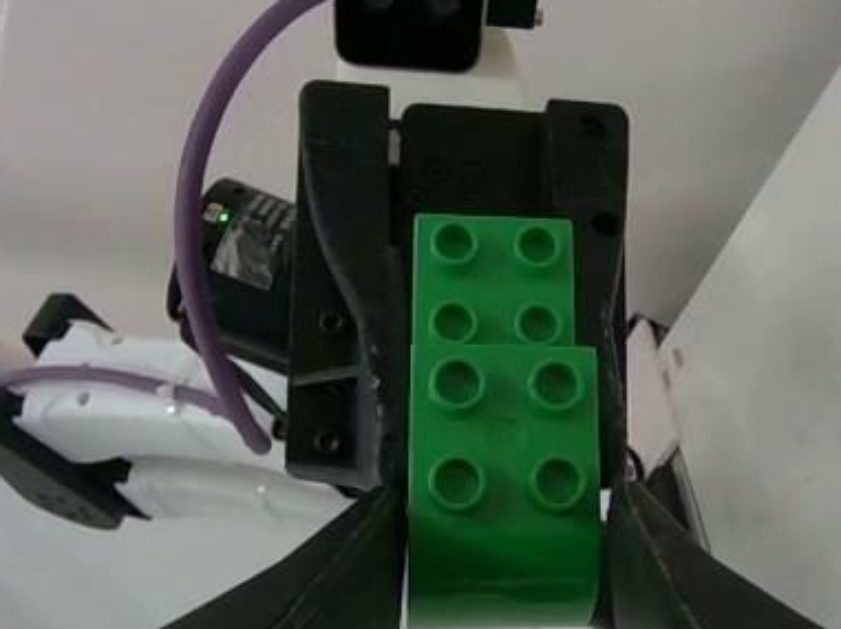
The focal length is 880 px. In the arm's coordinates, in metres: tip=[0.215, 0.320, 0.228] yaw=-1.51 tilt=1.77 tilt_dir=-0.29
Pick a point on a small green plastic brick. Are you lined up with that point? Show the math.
Small green plastic brick: at (502, 488)
Spot straight below the gripper: (507, 498)
Error right in the picture: about 0.005 m
Error up in the picture: about -0.006 m
Picture right, in the arm's axes = (cos(yaw), sin(yaw)) = (cos(-1.51), sin(-1.51)) = (0.061, -0.998)
Picture up, in the arm's axes = (-sin(yaw), cos(yaw)) = (0.998, 0.061)
Move = error right * picture right + error up * picture up = 0.005 * (0.061, -0.998) + (-0.006) * (0.998, 0.061) = (-0.006, -0.005) m
Target = tip + move = (0.215, 0.320) + (-0.006, -0.005) = (0.209, 0.315) m
Length of the move = sqrt((-0.006)^2 + (-0.005)^2) = 0.008 m
Lined up (within 0.02 m)? 0.008 < 0.02, so yes
